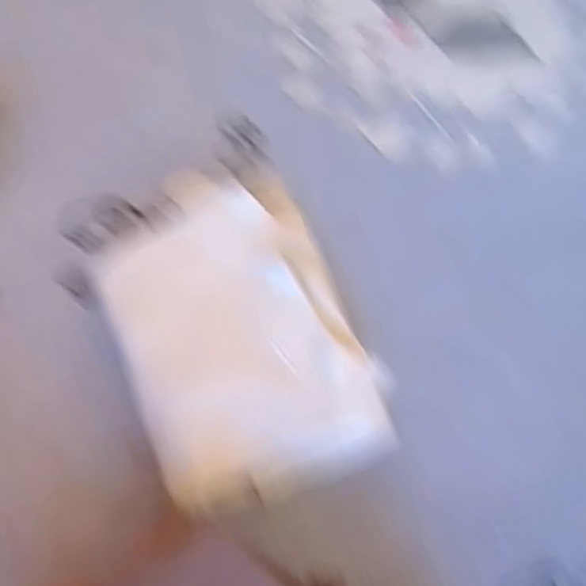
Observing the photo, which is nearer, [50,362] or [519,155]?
[50,362]

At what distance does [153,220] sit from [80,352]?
6.43 inches

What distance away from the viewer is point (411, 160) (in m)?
0.753

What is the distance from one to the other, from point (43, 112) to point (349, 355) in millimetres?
481

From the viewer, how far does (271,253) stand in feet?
1.960

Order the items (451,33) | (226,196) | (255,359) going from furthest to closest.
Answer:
(451,33) > (226,196) > (255,359)

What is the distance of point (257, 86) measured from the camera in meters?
0.766

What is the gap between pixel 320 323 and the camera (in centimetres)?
57.6

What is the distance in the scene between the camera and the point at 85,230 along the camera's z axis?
0.671 meters

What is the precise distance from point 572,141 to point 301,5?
1.339 feet

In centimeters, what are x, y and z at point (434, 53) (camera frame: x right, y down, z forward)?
(19.4, -33.0, 81.6)

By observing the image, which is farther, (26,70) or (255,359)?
(26,70)

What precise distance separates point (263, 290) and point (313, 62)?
0.377m

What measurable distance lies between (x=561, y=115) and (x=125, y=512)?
69.4 centimetres

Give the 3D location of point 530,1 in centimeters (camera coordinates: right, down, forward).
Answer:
(34.0, -41.8, 85.1)

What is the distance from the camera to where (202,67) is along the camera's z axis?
2.543 ft

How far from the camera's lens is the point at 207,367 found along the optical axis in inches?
22.30

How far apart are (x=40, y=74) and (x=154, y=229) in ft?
0.914

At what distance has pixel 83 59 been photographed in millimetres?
769

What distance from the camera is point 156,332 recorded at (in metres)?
0.581

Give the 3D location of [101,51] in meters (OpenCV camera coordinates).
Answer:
(-0.251, -0.317, 0.778)

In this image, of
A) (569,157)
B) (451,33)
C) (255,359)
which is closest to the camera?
(255,359)

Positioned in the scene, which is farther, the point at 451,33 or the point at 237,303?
the point at 451,33
